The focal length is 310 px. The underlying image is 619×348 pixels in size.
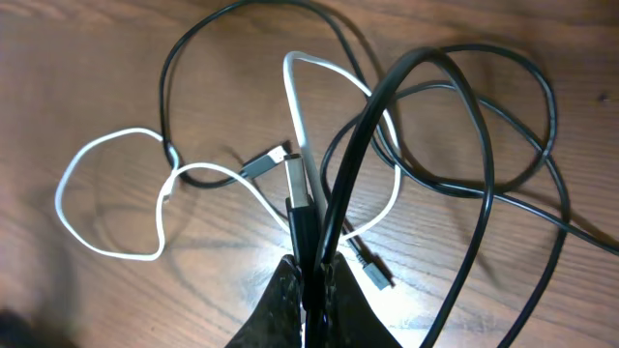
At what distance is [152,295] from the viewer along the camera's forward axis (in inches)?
12.52

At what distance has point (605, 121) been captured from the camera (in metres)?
0.190

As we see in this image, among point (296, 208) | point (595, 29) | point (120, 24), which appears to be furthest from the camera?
point (120, 24)

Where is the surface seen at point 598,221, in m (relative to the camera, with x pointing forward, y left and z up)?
(0.192, -0.180, -0.031)

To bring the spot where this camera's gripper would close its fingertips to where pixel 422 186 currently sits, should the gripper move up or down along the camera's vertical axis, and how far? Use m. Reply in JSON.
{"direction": "up", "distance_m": 0.025}

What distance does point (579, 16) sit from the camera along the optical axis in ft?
0.632

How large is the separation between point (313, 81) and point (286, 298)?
8.28 inches

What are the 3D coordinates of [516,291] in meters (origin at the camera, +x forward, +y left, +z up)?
(0.208, -0.141, -0.080)

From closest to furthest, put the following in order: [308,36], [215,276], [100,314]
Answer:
[308,36] < [215,276] < [100,314]

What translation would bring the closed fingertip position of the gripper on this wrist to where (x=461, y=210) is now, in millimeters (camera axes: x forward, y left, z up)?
(124, -109, 8)

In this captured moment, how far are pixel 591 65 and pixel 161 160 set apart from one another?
344 mm

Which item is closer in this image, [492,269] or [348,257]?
[492,269]

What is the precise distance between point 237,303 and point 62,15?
1.217 ft

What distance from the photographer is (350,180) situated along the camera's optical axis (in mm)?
79

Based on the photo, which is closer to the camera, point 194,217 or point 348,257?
point 348,257

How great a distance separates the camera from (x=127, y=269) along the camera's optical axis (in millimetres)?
328

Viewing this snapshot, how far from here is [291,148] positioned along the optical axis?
0.261 meters

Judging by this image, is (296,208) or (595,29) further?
(595,29)

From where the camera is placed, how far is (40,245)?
0.377m

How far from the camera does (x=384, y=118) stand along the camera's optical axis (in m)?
0.234

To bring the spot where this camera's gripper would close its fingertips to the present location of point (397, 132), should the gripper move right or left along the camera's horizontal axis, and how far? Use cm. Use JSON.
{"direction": "right", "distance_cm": 6.8}

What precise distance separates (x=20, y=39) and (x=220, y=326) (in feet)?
1.357

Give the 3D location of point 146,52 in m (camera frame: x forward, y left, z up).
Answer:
(0.311, 0.160, 0.120)

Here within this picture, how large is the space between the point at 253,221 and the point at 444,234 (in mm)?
153

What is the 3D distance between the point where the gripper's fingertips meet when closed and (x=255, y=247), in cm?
18.8

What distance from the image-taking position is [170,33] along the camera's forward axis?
0.300 metres

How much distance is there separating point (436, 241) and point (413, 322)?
0.064 metres
